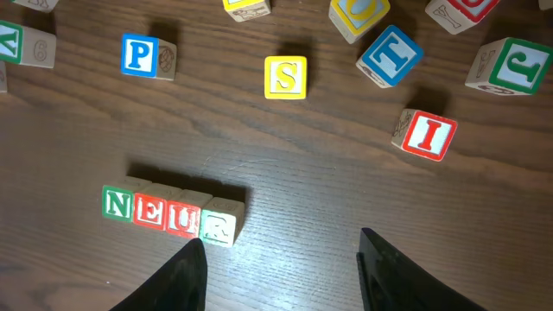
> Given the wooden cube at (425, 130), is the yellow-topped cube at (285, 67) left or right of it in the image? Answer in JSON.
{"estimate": "left"}
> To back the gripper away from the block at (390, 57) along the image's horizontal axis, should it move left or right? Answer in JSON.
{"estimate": "left"}
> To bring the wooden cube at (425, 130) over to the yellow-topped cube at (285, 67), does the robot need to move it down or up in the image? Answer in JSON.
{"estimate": "up"}
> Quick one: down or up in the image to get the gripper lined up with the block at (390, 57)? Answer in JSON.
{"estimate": "up"}
